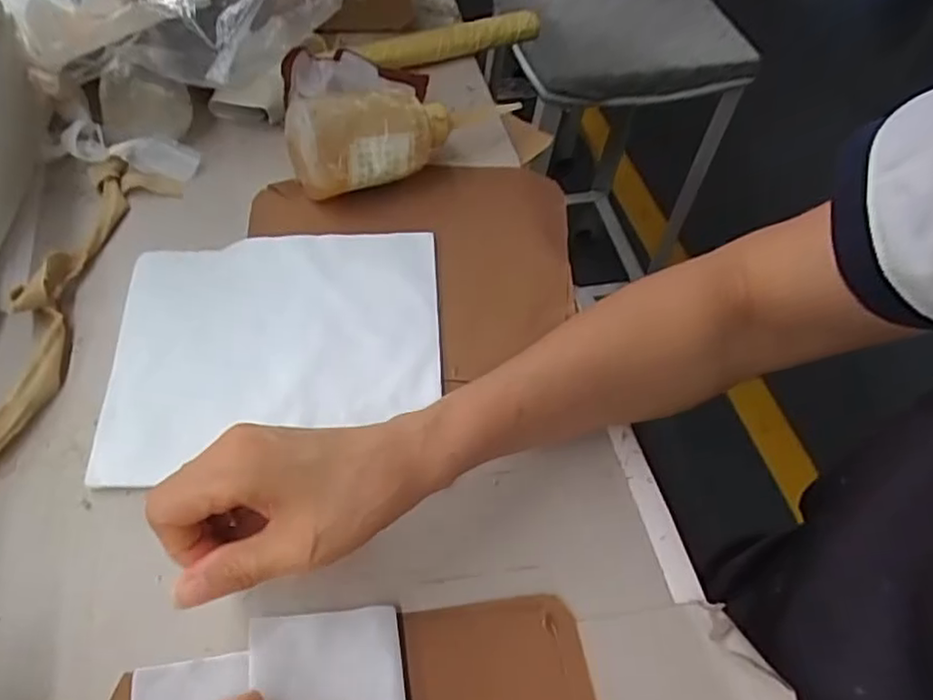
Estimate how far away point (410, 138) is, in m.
0.439
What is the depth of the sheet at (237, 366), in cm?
41.0
